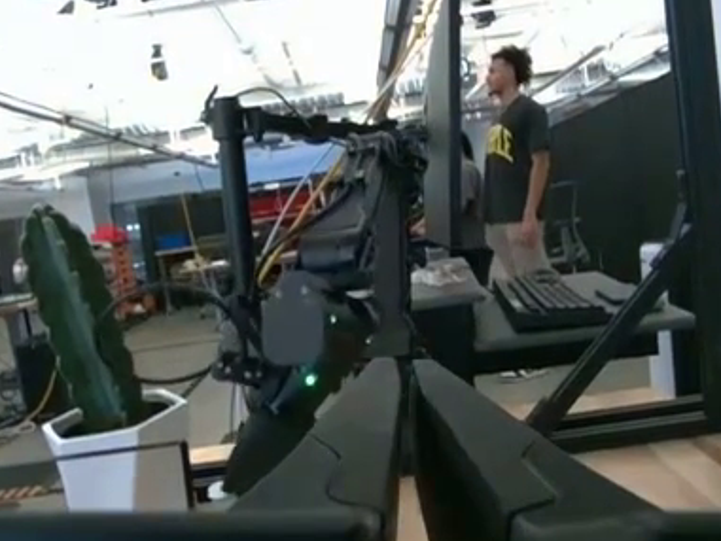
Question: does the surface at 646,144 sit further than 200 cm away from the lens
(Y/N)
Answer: Y

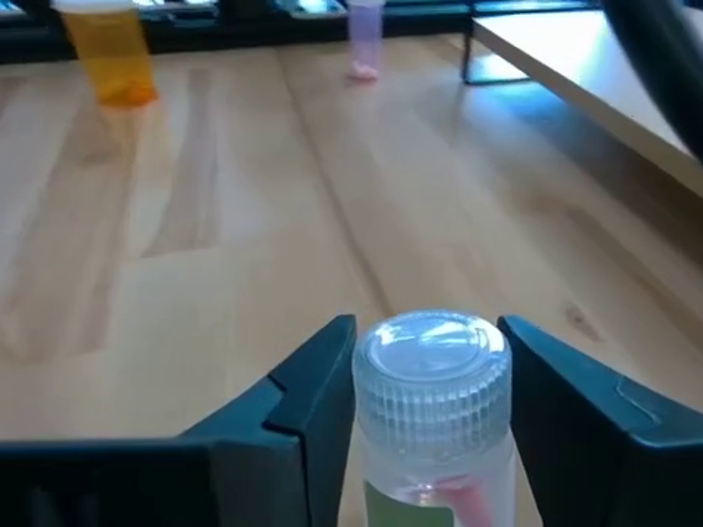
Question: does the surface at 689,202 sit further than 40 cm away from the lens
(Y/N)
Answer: N

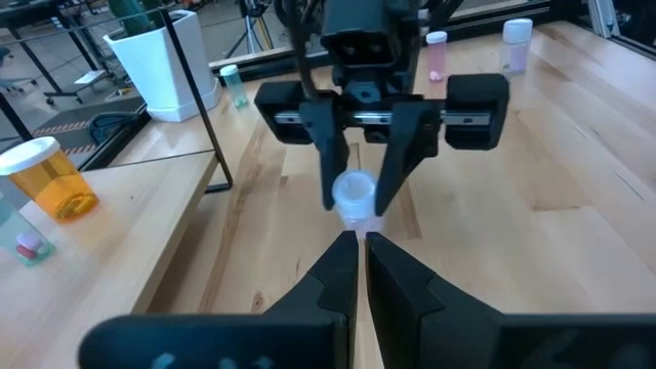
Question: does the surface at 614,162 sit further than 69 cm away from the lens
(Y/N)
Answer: N

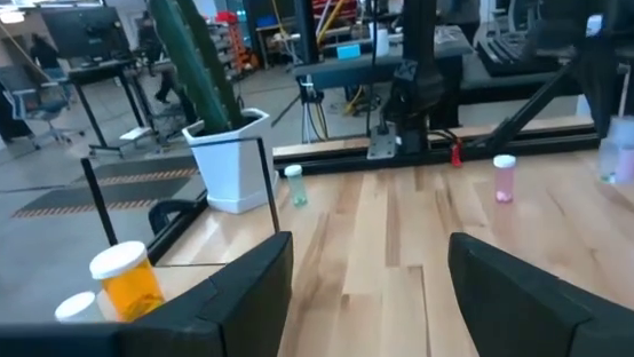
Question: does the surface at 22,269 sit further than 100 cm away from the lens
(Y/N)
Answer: Y

